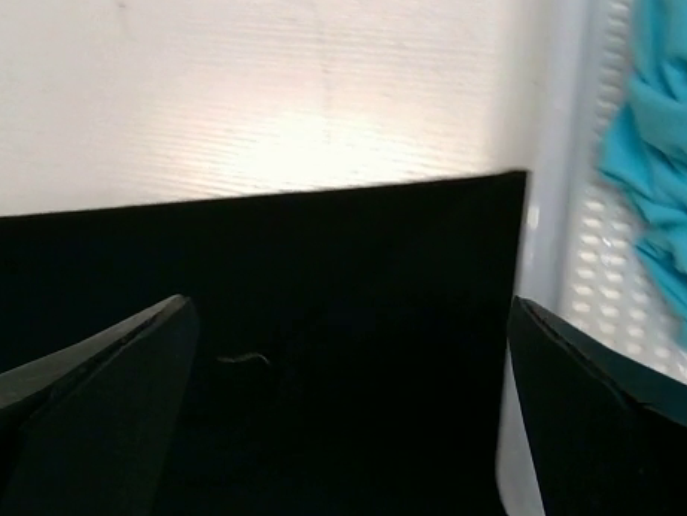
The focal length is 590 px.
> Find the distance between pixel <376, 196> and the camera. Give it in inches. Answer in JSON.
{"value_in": 13}
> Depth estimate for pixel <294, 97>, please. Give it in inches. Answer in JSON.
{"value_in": 13}
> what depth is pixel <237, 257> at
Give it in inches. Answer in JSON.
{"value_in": 13}
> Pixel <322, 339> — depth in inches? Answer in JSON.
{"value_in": 13}
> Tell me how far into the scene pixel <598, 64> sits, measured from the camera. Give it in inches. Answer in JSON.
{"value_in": 12}
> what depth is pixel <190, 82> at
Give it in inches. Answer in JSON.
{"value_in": 14}
